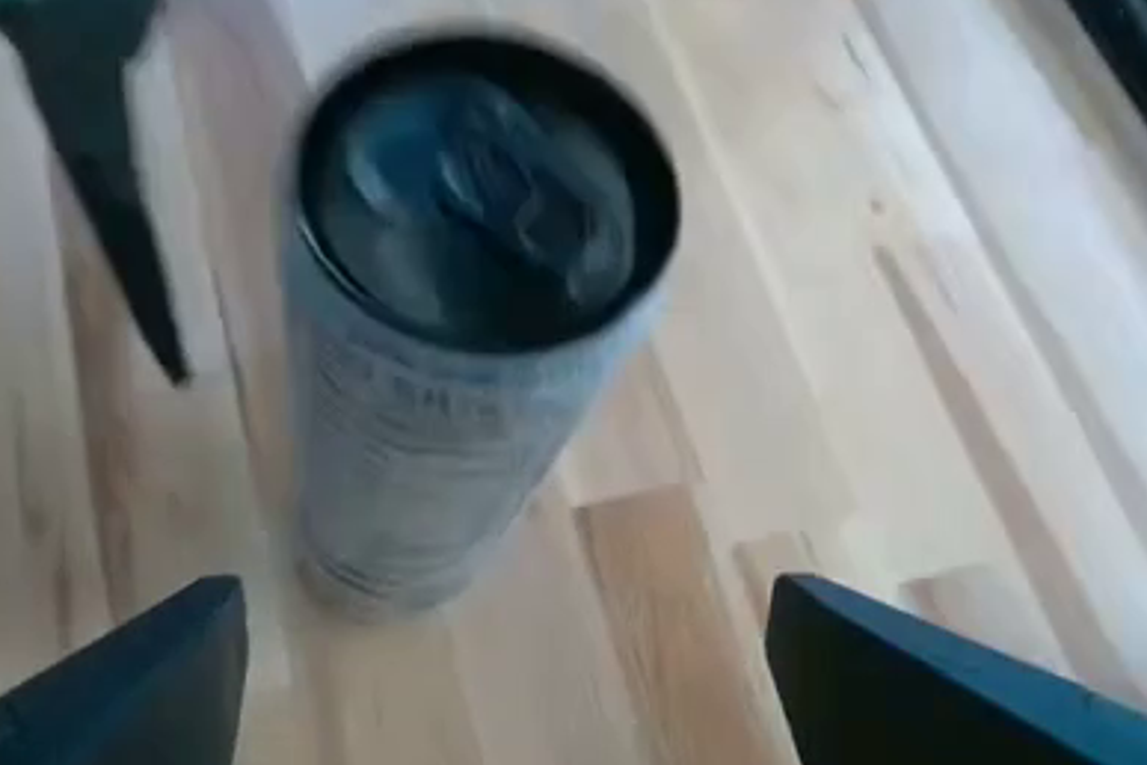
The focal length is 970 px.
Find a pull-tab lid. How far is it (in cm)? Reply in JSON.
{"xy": [466, 185], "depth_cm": 13.3}
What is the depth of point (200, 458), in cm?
27.6
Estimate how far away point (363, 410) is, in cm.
15.1
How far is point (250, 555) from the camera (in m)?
0.27
